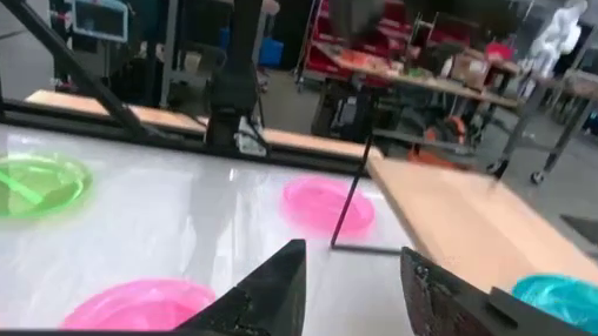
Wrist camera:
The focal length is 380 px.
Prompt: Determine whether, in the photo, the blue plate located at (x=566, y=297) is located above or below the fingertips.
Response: below

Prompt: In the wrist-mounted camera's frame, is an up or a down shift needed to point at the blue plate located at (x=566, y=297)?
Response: down

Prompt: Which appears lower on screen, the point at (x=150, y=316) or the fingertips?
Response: the point at (x=150, y=316)

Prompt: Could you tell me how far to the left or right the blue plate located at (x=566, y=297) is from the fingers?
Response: right by 17.8 centimeters

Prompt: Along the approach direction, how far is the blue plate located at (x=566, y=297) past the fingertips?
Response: approximately 13.7 centimeters

